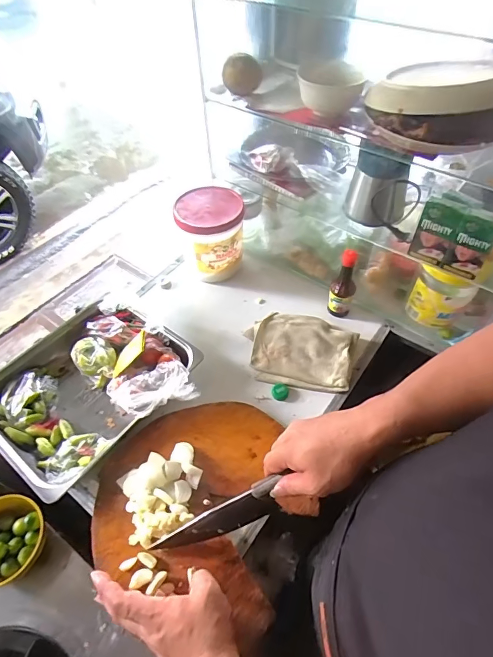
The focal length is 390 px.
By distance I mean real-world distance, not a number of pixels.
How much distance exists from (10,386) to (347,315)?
24.84 inches

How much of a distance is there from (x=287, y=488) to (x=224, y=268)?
0.493 meters

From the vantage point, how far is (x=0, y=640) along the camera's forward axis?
513mm

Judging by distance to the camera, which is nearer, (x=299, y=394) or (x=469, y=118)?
(x=469, y=118)

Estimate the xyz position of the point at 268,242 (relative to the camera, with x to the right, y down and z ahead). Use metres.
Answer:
(0.048, -0.190, 0.864)

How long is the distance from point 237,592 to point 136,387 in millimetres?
320

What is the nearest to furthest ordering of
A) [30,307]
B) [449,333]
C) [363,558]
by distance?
[363,558] → [449,333] → [30,307]

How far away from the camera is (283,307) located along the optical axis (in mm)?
804

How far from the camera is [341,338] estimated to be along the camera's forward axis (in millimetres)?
727

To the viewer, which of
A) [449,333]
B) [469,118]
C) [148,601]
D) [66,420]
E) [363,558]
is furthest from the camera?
[449,333]

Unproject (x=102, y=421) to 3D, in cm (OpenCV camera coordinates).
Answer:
(-24.5, 15.8, 66.4)

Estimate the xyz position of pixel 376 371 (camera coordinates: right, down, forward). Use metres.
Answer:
(0.290, 0.096, 0.869)

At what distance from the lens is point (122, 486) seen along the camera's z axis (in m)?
0.570

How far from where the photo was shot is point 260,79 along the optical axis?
0.682m

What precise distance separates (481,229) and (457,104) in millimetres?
173

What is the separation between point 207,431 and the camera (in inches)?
24.63

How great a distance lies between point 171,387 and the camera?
0.614 meters

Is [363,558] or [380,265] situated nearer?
[363,558]

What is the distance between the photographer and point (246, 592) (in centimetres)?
49.9

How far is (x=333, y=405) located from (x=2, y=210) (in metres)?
2.387

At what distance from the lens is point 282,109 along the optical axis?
0.687 metres

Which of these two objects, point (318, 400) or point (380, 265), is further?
point (380, 265)

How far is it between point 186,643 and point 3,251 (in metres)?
2.563
